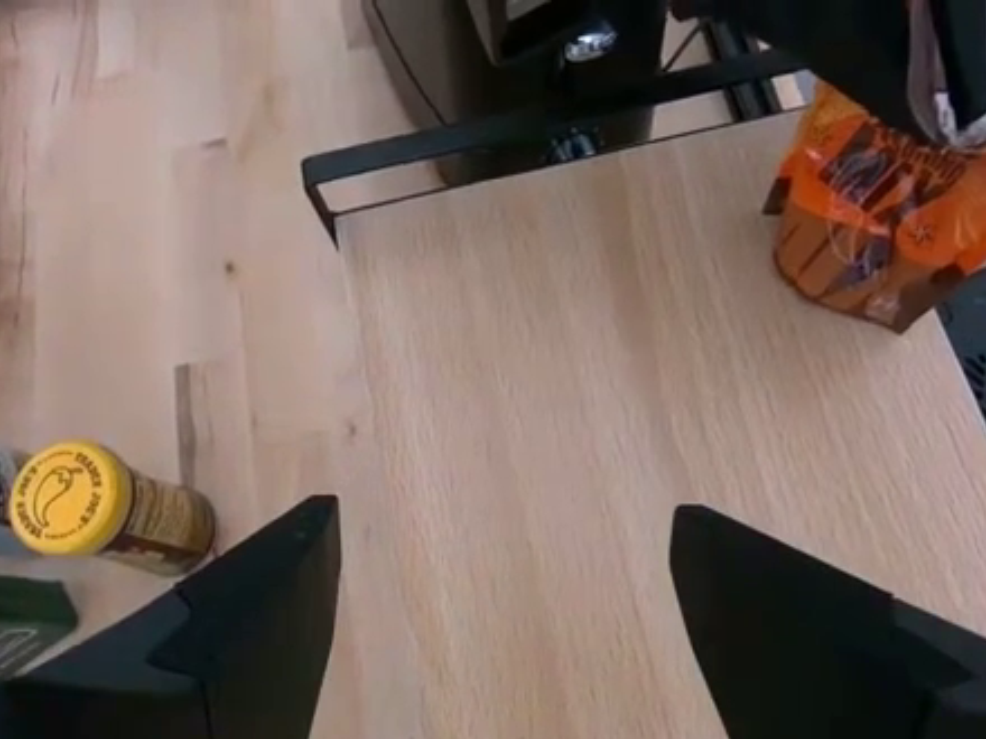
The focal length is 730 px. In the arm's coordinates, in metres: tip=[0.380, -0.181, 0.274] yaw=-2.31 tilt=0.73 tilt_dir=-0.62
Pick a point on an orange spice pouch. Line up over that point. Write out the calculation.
Orange spice pouch: at (904, 209)
Spot straight below the gripper: (521, 613)
Gap right in the image: about 0.108 m
Gap up in the image: about 0.098 m
Image right, in the arm's axes = (cos(yaw), sin(yaw)) = (cos(-2.31), sin(-2.31)) = (-0.674, -0.739)
Image up, in the arm's axes = (-sin(yaw), cos(yaw)) = (0.739, -0.674)
Move = gap right * image right + gap up * image up = 0.108 * (-0.674, -0.739) + 0.098 * (0.739, -0.674) = (0.000, -0.146) m
New position = tip + move = (0.380, -0.181) + (0.000, -0.146) = (0.380, -0.327) m
Length of the move = sqrt(0.000^2 + (-0.146)^2) = 0.146 m
Already lined up (within 0.02 m)? 0.146 >= 0.02, so no
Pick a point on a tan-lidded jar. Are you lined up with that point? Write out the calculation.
Tan-lidded jar: at (92, 507)
Spot straight below the gripper: (521, 613)
Gap right in the image: about -0.174 m
Gap up in the image: about 0.047 m
Image right, in the arm's axes = (cos(yaw), sin(yaw)) = (cos(-2.31), sin(-2.31)) = (-0.674, -0.739)
Image up, in the arm's axes = (-sin(yaw), cos(yaw)) = (0.739, -0.674)
Move = gap right * image right + gap up * image up = -0.174 * (-0.674, -0.739) + 0.047 * (0.739, -0.674) = (0.152, 0.097) m
New position = tip + move = (0.380, -0.181) + (0.152, 0.097) = (0.532, -0.084) m
Length of the move = sqrt(0.152^2 + 0.097^2) = 0.180 m
Lined up (within 0.02 m)? 0.180 >= 0.02, so no
